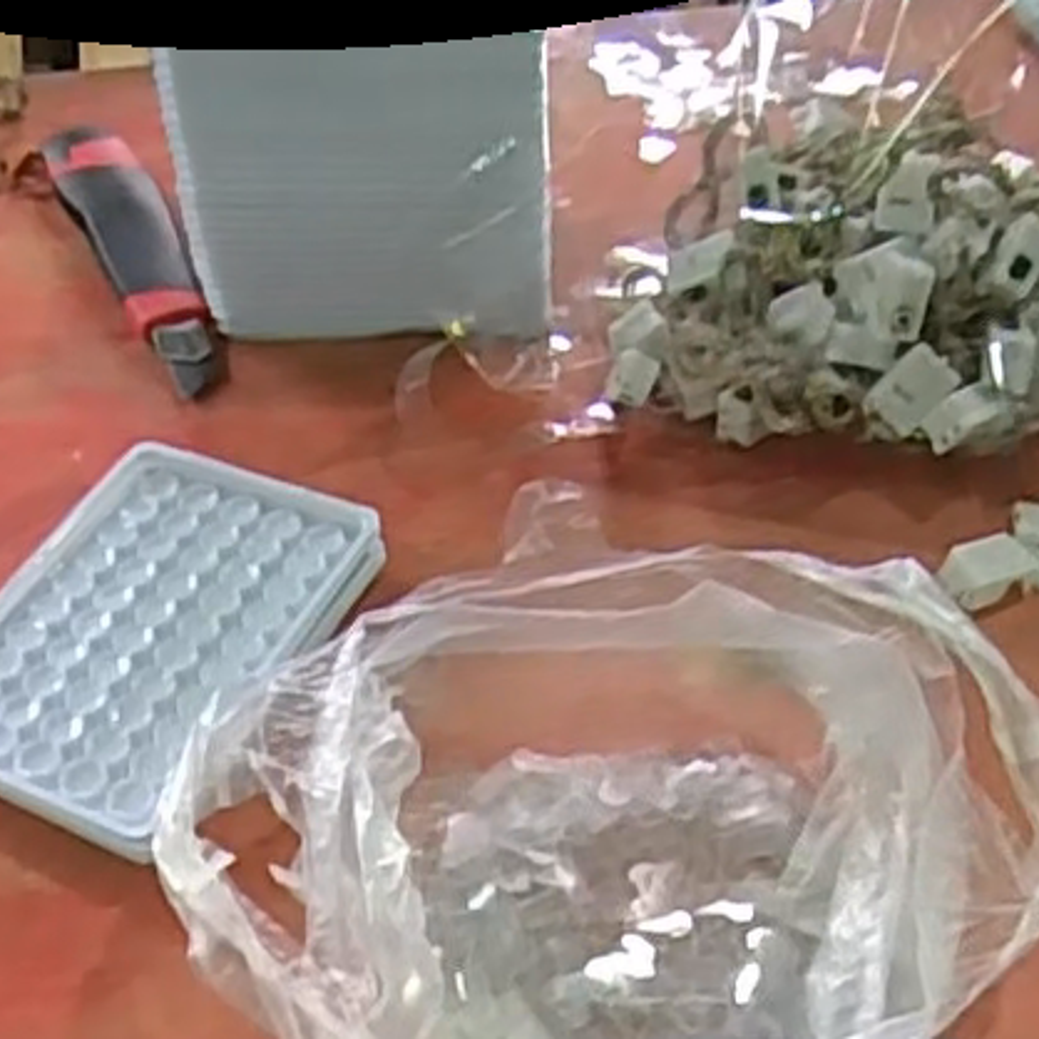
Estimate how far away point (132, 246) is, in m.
0.594
